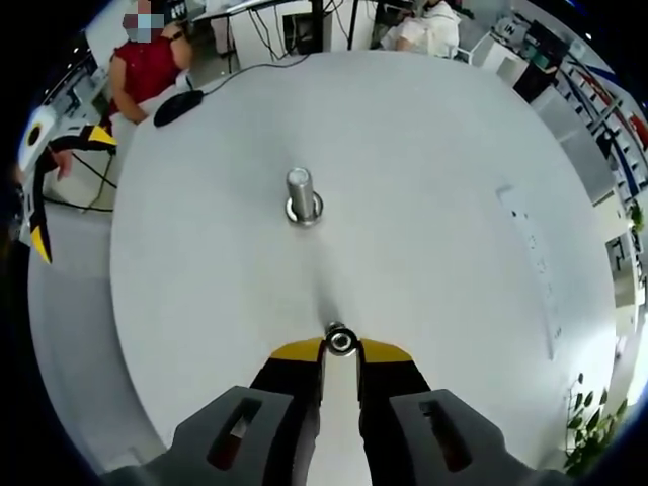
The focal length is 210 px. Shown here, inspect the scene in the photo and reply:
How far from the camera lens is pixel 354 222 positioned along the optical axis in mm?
217

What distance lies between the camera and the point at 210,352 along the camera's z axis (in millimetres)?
173

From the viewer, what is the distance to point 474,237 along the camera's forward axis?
0.219 meters

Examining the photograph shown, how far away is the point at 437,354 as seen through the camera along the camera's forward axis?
18.0 cm

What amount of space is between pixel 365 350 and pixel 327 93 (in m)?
0.352

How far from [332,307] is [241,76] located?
1.501 feet

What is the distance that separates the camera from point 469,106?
1.001 ft

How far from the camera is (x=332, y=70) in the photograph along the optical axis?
0.309m

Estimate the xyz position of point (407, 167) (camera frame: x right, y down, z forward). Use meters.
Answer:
(0.093, -0.099, 0.241)

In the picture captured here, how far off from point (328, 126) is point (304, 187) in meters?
0.159

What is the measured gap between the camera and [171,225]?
0.209 m

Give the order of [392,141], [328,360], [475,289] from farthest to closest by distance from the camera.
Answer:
[392,141], [475,289], [328,360]

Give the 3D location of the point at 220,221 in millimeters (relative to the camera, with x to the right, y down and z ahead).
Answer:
(-122, -29, 212)

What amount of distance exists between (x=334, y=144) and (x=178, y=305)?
0.863ft

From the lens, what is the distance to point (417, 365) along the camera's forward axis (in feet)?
0.583

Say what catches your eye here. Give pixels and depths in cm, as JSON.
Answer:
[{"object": "small washer", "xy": [340, 338], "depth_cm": 12.6}]

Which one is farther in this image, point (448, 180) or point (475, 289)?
point (448, 180)

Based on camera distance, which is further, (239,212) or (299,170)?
(239,212)
